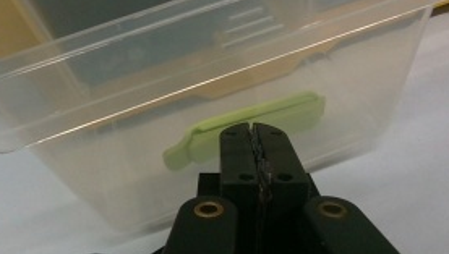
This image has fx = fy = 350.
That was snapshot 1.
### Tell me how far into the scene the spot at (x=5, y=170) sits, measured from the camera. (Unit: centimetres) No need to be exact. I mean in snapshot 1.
19 cm

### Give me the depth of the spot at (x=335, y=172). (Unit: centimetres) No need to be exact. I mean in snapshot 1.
16 cm

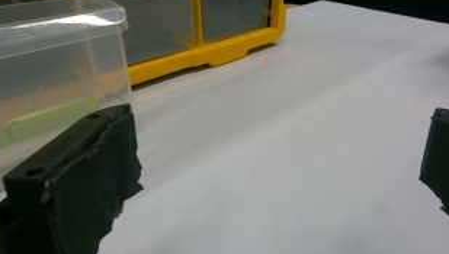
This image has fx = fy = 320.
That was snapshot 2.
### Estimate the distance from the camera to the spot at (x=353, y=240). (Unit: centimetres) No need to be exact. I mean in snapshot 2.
17 cm

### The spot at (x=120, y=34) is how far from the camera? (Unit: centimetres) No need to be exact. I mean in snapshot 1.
7 cm

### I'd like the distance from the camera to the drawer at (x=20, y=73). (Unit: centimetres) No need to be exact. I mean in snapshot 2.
18 cm

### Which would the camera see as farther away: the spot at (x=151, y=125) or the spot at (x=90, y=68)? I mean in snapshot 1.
The spot at (x=151, y=125)

